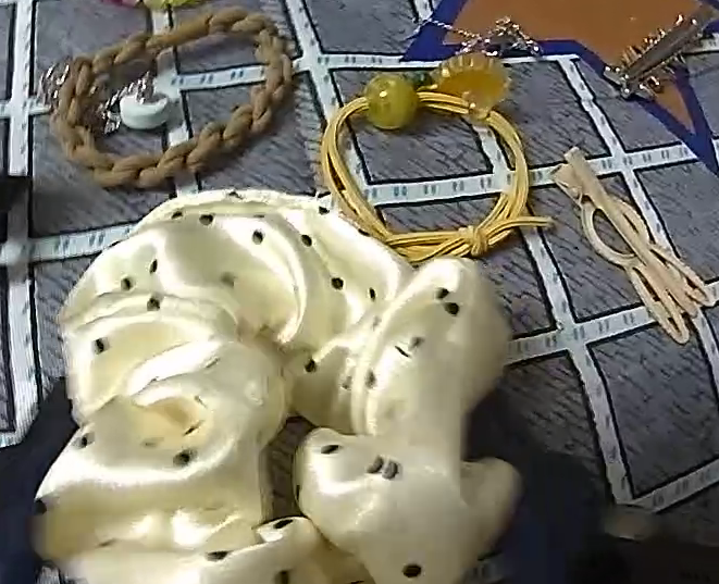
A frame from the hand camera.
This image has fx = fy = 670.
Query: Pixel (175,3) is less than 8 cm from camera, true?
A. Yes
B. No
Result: B.
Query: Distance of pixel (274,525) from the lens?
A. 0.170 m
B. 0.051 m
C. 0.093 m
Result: C.
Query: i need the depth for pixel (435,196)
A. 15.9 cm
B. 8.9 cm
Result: A.
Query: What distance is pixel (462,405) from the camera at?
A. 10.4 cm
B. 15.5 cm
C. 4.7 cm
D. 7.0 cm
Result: A.
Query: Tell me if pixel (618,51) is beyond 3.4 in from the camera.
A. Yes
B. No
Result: A.
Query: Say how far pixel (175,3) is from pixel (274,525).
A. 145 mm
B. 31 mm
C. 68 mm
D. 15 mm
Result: A.
